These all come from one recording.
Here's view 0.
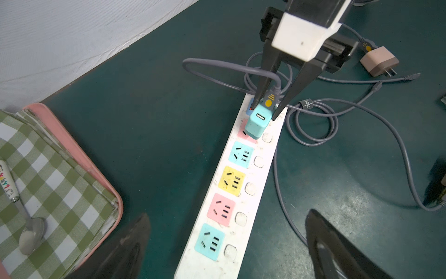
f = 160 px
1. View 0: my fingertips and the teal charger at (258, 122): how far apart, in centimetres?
About 13.9 centimeters.
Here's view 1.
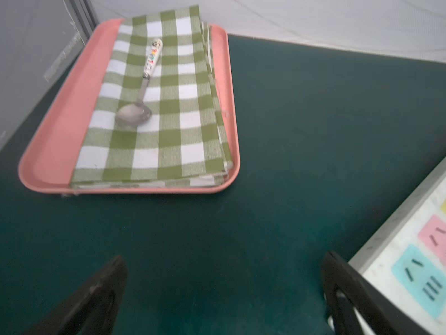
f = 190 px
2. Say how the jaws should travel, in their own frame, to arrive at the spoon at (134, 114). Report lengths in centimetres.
Left by 9.7 centimeters, up by 3.4 centimeters, forward by 15.8 centimeters.
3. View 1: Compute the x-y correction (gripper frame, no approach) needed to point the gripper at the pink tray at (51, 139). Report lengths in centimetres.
Left by 18.5 centimeters, up by 1.5 centimeters.
